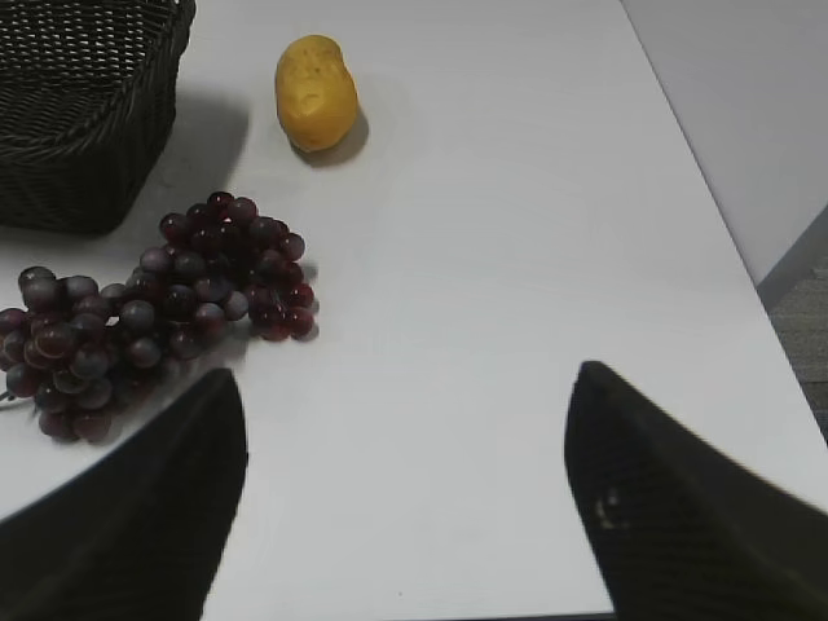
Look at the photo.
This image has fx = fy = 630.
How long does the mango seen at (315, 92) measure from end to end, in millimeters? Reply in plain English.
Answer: The physical length of the mango seen at (315, 92) comes to roughly 87mm.
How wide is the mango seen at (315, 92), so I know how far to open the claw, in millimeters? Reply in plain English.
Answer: The real width of the mango seen at (315, 92) is roughly 57mm.
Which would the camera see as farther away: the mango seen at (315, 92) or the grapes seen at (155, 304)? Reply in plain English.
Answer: Checking the mango seen at (315, 92) against the grapes seen at (155, 304), the farther from the camera turns out to be the mango.
